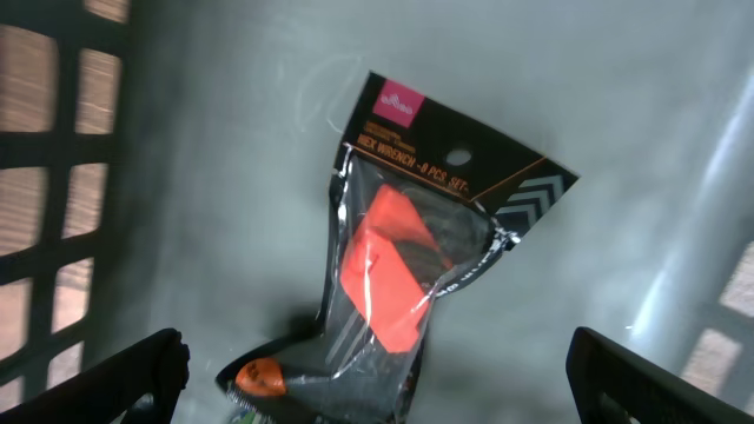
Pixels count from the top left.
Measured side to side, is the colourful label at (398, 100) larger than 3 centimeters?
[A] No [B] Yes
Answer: A
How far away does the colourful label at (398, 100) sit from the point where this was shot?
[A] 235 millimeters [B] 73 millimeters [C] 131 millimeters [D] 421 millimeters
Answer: C
